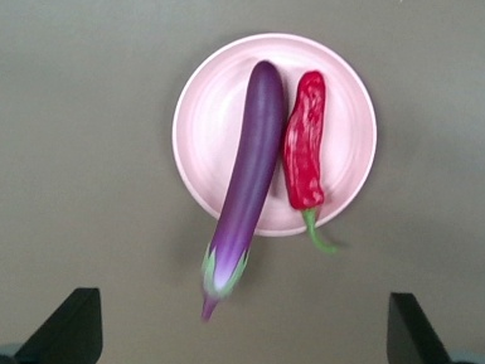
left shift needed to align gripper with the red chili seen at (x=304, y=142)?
no
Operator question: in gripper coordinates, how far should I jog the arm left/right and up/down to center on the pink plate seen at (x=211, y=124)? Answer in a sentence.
The gripper should go 5.6 centimeters to the left and 4.5 centimeters up.
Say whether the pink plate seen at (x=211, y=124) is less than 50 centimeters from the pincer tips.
yes
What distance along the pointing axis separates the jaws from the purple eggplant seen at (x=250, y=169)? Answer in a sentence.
The approach-axis offset between the TCP and the purple eggplant seen at (x=250, y=169) is 29.1 centimeters.
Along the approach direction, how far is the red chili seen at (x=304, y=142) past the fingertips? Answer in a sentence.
Ignoring sideways offset, the red chili seen at (x=304, y=142) is ahead of the fingertips along the gripper's pointing direction by 30.5 centimeters.
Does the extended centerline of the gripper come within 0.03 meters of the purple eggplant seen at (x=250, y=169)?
yes
